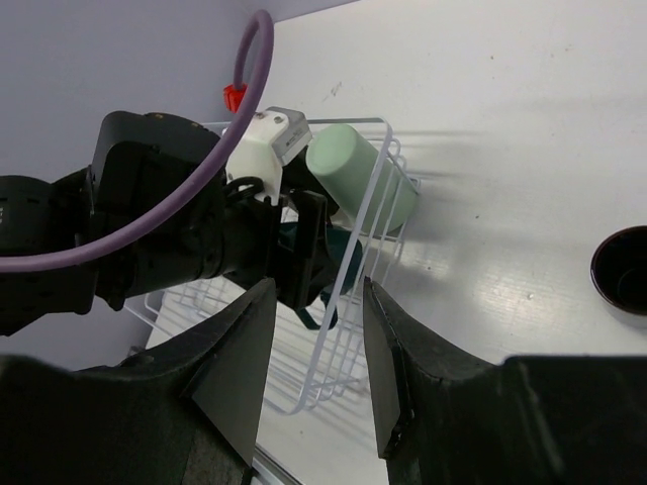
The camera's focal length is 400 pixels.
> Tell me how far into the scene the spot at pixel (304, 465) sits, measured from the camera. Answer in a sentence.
In camera coordinates, the spot at pixel (304, 465) has a depth of 46.1 centimeters.
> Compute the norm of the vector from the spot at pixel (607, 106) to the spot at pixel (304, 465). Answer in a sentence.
The segment joining the spot at pixel (607, 106) and the spot at pixel (304, 465) has a length of 50.2 centimeters.
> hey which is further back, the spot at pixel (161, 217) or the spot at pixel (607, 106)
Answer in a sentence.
Of the two, the spot at pixel (161, 217) and the spot at pixel (607, 106), the farther is the spot at pixel (607, 106).
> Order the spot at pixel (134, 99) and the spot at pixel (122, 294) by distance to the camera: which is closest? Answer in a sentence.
Between the spot at pixel (134, 99) and the spot at pixel (122, 294), the one that comes first in depth is the spot at pixel (122, 294).
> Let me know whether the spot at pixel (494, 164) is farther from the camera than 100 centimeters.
No
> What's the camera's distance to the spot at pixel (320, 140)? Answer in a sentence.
The spot at pixel (320, 140) has a depth from the camera of 40.5 centimeters.
